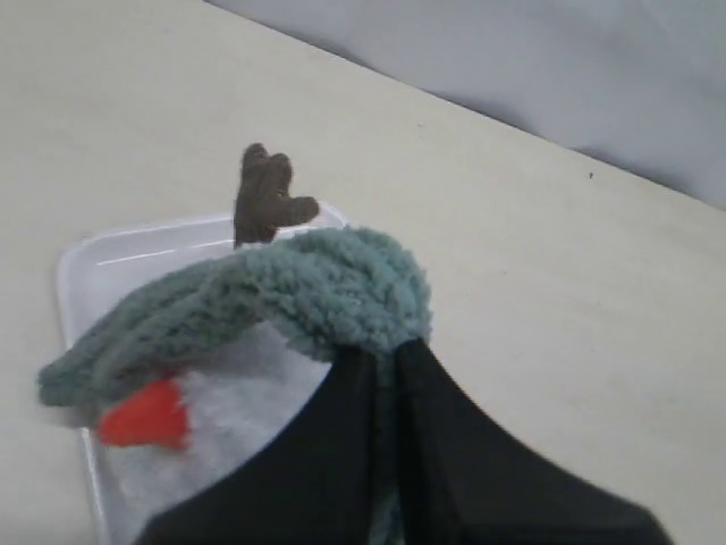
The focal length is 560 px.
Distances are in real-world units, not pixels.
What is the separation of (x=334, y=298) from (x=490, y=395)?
0.33 metres

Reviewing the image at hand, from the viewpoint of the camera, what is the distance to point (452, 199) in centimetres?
48.3

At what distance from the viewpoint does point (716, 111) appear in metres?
0.51

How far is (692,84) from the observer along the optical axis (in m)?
0.48

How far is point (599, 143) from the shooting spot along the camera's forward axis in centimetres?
56.4

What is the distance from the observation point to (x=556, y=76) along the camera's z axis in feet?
1.63

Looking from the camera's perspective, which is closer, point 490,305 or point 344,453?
point 344,453

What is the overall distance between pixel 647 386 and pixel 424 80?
0.33 metres

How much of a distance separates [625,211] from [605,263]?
75mm

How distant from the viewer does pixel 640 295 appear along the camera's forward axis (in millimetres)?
512

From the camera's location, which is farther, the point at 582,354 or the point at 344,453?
the point at 582,354

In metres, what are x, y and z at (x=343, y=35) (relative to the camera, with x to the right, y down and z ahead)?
(-0.017, -0.187, 0.491)

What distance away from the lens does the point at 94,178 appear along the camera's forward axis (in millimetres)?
378

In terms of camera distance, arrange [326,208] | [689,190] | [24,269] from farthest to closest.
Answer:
[689,190] > [326,208] > [24,269]

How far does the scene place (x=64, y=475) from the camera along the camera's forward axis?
300 mm

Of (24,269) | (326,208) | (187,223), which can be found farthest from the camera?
(326,208)

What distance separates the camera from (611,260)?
518 mm

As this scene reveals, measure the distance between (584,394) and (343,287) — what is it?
0.39 meters

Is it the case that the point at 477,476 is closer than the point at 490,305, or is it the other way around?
the point at 477,476

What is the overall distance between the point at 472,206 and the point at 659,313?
19.9 centimetres

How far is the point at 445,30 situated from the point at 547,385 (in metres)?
0.30

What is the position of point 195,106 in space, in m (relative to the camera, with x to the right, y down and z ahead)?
(-0.128, -0.110, 0.432)

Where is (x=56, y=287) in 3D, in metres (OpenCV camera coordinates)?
(-0.184, 0.023, 0.339)
